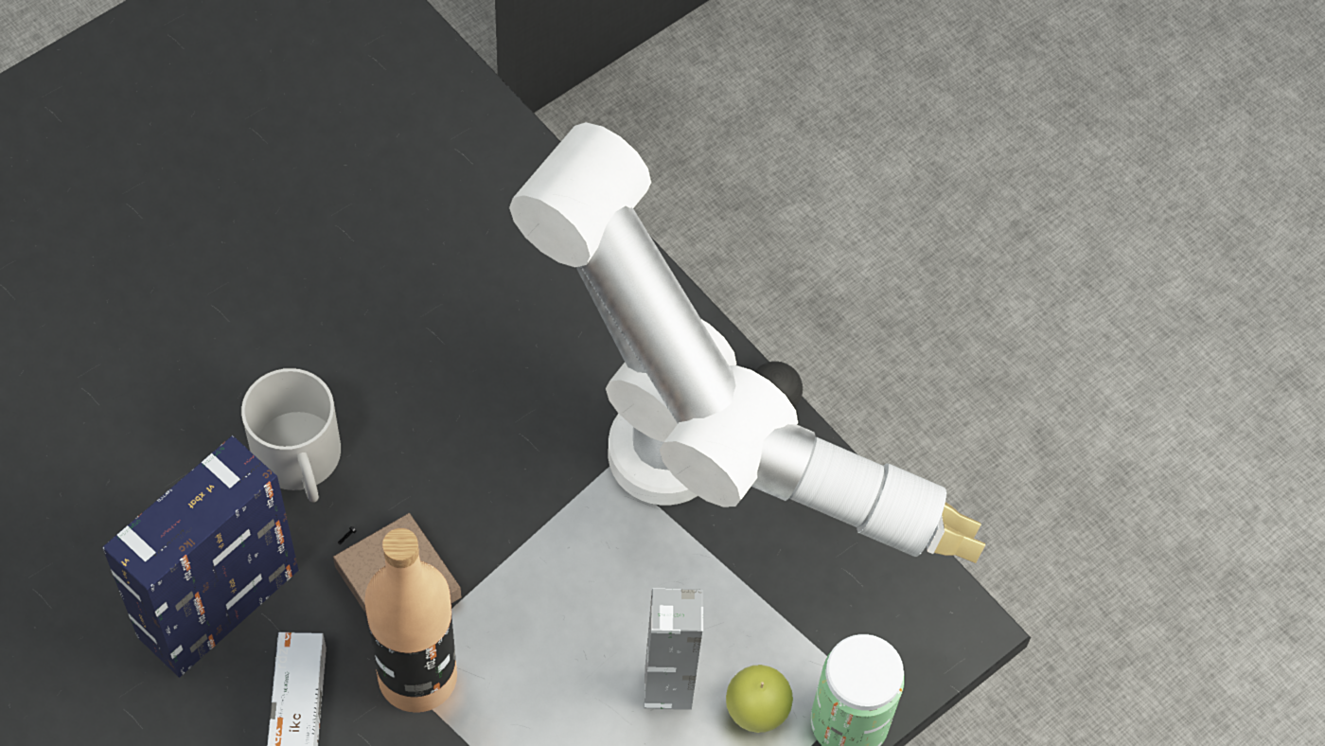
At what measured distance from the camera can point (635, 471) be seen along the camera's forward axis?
240.0 cm

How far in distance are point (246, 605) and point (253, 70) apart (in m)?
0.650

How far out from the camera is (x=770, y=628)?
236.3 centimetres

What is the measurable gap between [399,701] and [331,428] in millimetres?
279

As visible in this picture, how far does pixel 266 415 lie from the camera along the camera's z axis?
2432 mm

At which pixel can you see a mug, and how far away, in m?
[292,428], 2.444 m

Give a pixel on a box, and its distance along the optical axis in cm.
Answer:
[203,556], 217.8 cm

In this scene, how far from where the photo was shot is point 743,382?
2.146 m

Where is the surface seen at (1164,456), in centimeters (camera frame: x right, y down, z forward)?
(67.5, 11.3, 324.4)

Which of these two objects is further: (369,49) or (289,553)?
(369,49)

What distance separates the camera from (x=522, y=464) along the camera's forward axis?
244.0 centimetres

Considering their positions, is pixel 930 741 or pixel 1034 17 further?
pixel 1034 17

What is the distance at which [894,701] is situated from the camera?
2.206 metres

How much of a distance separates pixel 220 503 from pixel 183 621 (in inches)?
5.37

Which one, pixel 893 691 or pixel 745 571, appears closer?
pixel 893 691

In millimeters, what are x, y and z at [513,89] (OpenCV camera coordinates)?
(-209, -398, 3391)

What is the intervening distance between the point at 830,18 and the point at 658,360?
155.6 cm

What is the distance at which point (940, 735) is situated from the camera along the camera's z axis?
304.1 cm

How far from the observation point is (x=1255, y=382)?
10.843 feet
